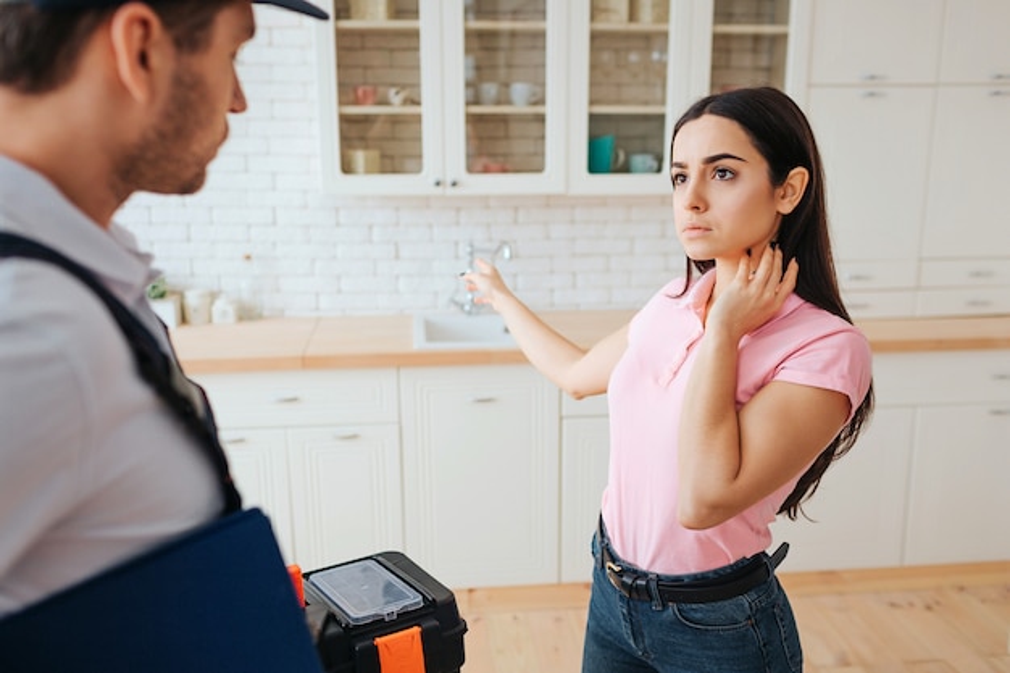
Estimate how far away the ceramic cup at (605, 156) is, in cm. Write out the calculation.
Endpoints: (607, 134), (607, 173)
True size ≈ 13.6 cm
Size in the image = 173 - 134 = 39 px
Focal length ≈ 840 px
Distance from the camera = focal length * true size / size in the image = 840 * 13.6 / 39 = 292.9 cm
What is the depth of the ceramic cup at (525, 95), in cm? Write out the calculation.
Endpoints: (508, 94), (543, 94)
True size ≈ 11.9 cm
Size in the image = 543 - 508 = 35 px
Distance from the camera = focal length * true size / size in the image = 840 * 11.9 / 35 = 285.6 cm
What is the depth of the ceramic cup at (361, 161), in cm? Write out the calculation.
Endpoints: (342, 161), (381, 161)
True size ≈ 13.1 cm
Size in the image = 381 - 342 = 39 px
Distance from the camera = focal length * true size / size in the image = 840 * 13.1 / 39 = 282.2 cm
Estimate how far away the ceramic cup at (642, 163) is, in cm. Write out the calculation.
Endpoints: (628, 163), (659, 163)
True size ≈ 11.2 cm
Size in the image = 659 - 628 = 31 px
Distance from the camera = focal length * true size / size in the image = 840 * 11.2 / 31 = 303.5 cm
